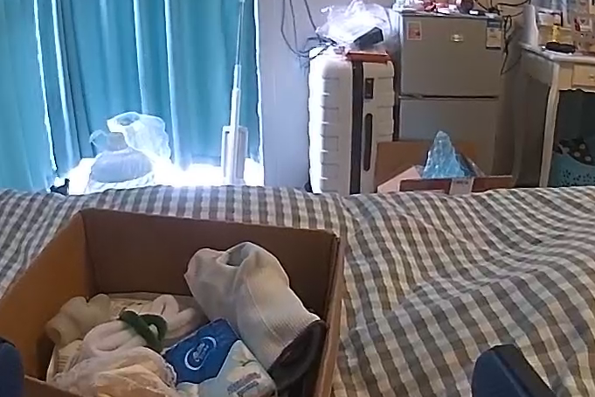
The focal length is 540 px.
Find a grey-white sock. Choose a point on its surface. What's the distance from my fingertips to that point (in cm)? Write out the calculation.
Where the fingertips would meet: at (255, 335), depth ~ 12.9 cm
Grey-white sock: at (252, 290), depth ~ 35.9 cm
Ahead = object depth - fingertip depth = 35.9 - 12.9 = 23.0 cm
Right of the fingertips ~ 0.0 cm
Down from the fingertips ~ 3.3 cm
Distance = sqrt(ahead**2 + right**2 + down**2) = sqrt(23.0**2 + 0.0**2 + 3.3**2) = 23.2 cm
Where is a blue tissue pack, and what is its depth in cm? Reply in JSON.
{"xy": [209, 358], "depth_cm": 33.2}
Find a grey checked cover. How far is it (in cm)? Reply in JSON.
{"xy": [469, 300], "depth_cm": 42.0}
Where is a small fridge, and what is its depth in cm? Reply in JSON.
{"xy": [445, 90], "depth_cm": 184.3}
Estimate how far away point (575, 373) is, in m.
0.296
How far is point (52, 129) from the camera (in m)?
2.328
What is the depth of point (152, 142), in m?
2.123
